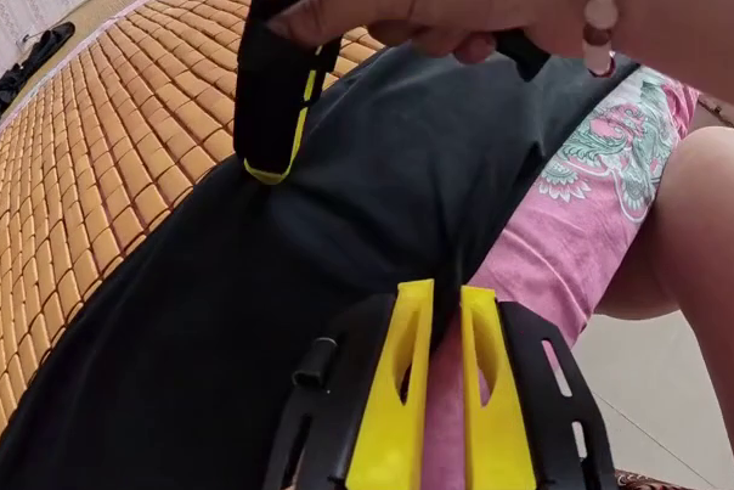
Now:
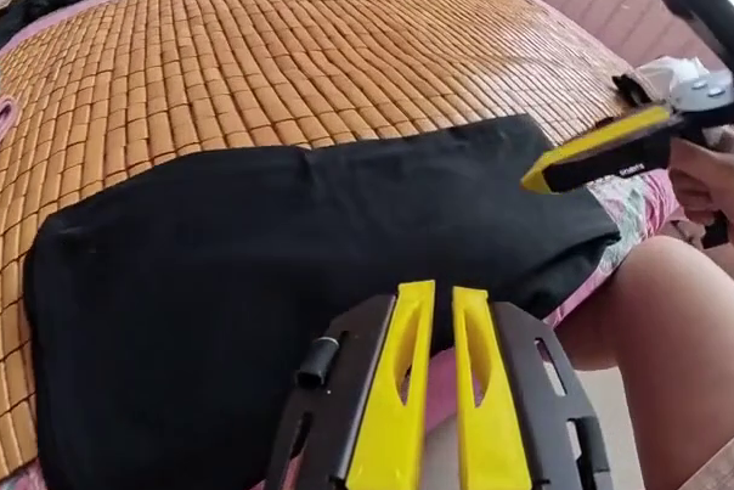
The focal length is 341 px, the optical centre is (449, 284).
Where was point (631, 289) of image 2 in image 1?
[687, 217]
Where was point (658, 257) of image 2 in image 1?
[712, 161]
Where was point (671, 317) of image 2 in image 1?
out of view
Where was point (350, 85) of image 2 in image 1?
[222, 92]
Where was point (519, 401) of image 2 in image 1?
on the gripper
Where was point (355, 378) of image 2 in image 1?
on the gripper
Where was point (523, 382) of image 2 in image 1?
on the gripper
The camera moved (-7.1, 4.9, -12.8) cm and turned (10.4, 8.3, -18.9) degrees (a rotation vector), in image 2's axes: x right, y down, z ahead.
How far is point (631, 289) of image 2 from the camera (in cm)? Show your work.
In image 1: (687, 217)
Lens distortion: too large to triangulate
Depth by eye ~ 42.4 cm
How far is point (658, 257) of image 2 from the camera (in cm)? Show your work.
In image 1: (712, 161)
Lens distortion: too large to triangulate
Depth by eye ~ 41.8 cm
